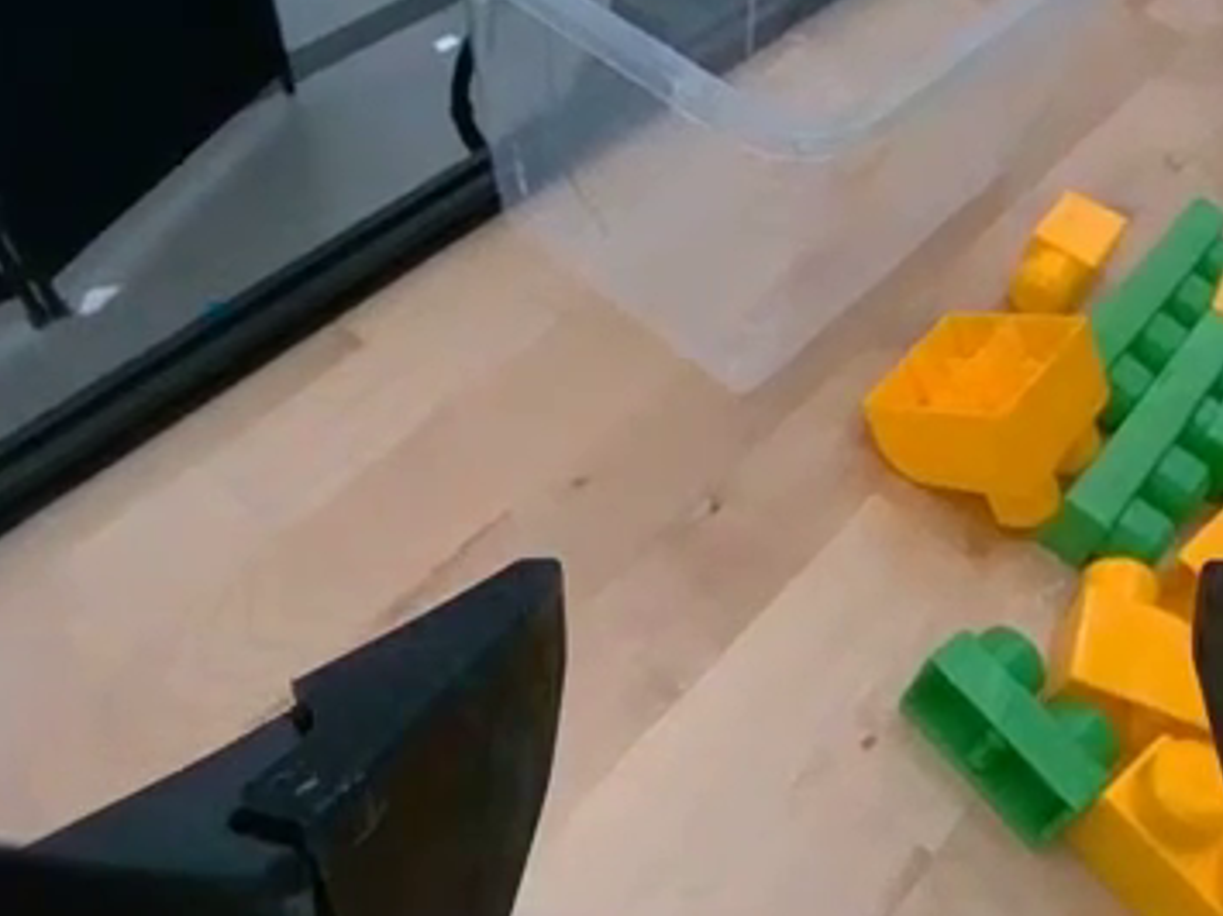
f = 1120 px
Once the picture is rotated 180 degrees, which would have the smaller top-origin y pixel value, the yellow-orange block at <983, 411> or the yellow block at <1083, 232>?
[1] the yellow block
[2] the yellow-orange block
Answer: 2
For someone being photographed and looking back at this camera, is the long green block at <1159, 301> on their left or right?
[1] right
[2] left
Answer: 2
